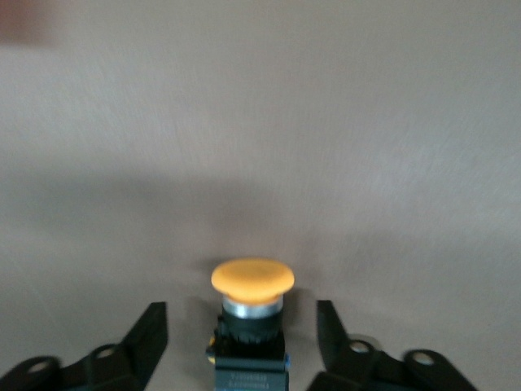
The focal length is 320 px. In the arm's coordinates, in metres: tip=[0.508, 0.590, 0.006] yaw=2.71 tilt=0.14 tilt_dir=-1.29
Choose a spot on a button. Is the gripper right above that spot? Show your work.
Button: pixel (251, 278)
Going straight down, the gripper lands at: (241, 311)
Offset right in the image ≈ 0.008 m
Offset up in the image ≈ 0.023 m
Image right, in the arm's axes = (cos(yaw), sin(yaw)) = (cos(2.71), sin(2.71)) = (-0.908, 0.418)
Image up, in the arm's axes = (-sin(yaw), cos(yaw)) = (-0.418, -0.908)
Move = offset right · image right + offset up · image up = 0.008 · (-0.908, 0.418) + 0.023 · (-0.418, -0.908) = (-0.017, -0.018) m
New position = tip + move = (0.508, 0.590) + (-0.017, -0.018) = (0.491, 0.572) m
Distance to move = √((-0.017)² + (-0.018)²) = 0.025 m
Lined up (within 0.02 m)? 0.025 ≥ 0.02, so no
